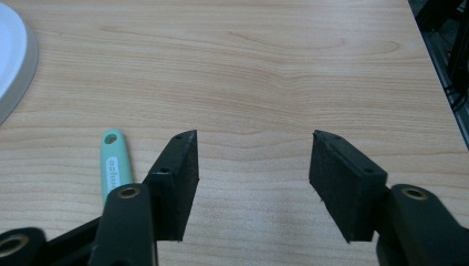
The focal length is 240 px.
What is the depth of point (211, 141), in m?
0.156
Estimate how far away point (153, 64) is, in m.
0.192
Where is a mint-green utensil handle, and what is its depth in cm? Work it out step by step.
Location: (116, 171)
Edges: (101, 166), (130, 164)
Apparent size = sqrt((130 - 101)**2 + (166 - 164)**2) = 29 px
Real size ~ 1.7 cm
Depth = focal length * real size / apparent size = 240 * 1.7 / 29 = 14.1 cm
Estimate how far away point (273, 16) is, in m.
0.217
